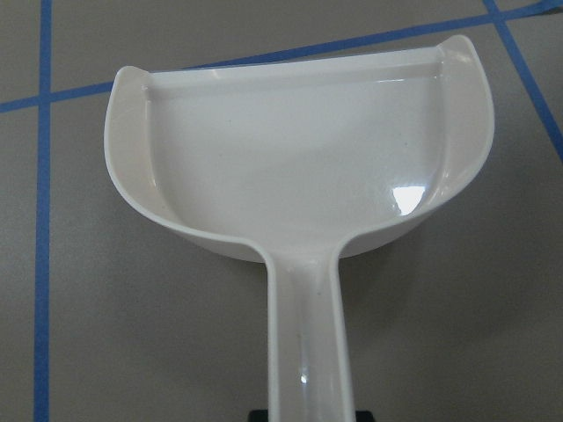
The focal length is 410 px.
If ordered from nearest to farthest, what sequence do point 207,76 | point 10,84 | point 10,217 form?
point 207,76, point 10,217, point 10,84

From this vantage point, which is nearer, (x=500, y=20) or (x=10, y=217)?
(x=10, y=217)

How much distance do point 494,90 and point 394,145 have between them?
0.129m

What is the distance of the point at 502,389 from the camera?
25.4 cm

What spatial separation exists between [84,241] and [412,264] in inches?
9.26

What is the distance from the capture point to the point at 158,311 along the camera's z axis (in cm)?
27.9

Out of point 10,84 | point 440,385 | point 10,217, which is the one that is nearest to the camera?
point 440,385

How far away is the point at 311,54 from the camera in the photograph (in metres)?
0.345

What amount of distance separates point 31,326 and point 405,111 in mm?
292

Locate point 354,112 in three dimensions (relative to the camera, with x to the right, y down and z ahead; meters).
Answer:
(0.048, -0.067, 0.272)

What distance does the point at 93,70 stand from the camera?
35.0cm

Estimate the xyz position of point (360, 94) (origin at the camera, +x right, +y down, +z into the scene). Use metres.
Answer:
(0.052, -0.080, 0.274)

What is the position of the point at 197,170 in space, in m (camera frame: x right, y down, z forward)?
(-0.054, -0.027, 0.264)

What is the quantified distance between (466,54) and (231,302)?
222 millimetres

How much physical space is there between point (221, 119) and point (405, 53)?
130 millimetres

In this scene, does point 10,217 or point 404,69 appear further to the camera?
point 10,217

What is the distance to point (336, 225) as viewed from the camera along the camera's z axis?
24.8cm

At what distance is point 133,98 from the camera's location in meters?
0.262

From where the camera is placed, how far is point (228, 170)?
26.5 cm

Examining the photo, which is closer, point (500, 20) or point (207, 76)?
point (207, 76)

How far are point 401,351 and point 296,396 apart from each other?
0.457 ft

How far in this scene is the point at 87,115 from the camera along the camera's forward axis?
33.5 centimetres

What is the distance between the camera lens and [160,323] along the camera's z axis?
0.276 metres
